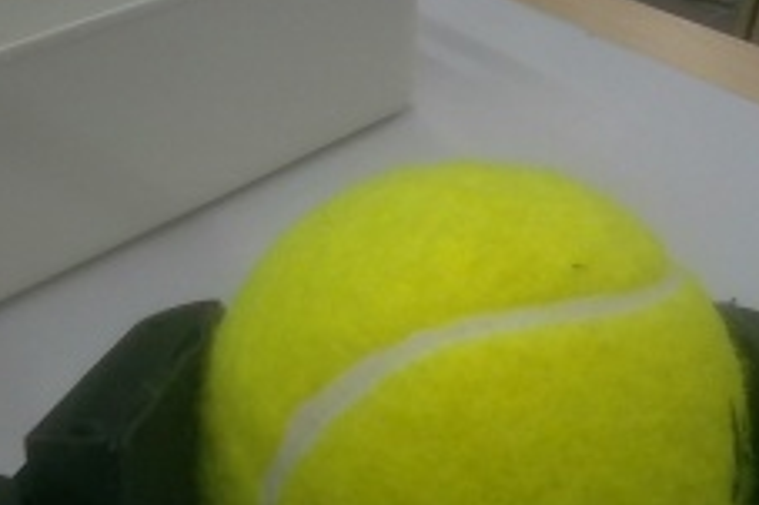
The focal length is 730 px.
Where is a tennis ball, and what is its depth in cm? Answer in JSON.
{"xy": [473, 399], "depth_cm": 6.9}
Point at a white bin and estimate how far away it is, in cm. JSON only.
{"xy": [115, 65], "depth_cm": 25.5}
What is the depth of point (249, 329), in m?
0.081
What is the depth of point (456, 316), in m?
0.071
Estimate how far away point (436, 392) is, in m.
0.069
